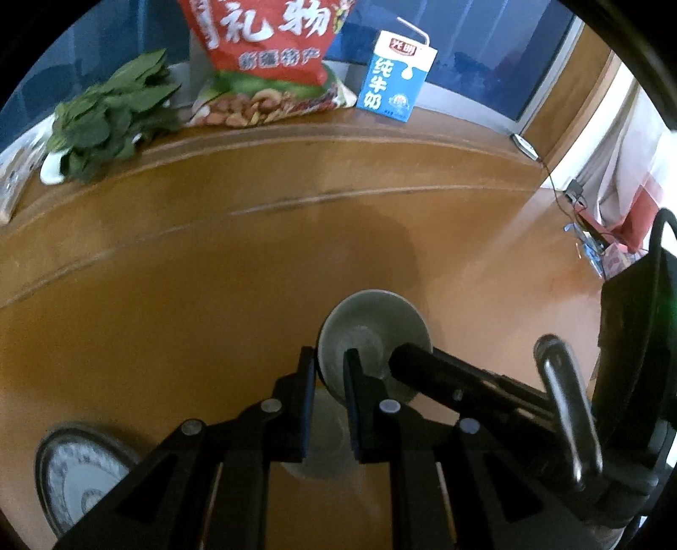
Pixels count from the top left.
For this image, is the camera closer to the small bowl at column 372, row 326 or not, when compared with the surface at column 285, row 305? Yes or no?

yes

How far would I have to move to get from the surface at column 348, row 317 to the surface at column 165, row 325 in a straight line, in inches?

~6.1 inches

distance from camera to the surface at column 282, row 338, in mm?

~203 millimetres

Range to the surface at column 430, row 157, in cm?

~28.9 centimetres

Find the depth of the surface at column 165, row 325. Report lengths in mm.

~185 millimetres

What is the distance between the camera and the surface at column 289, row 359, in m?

~0.196 metres

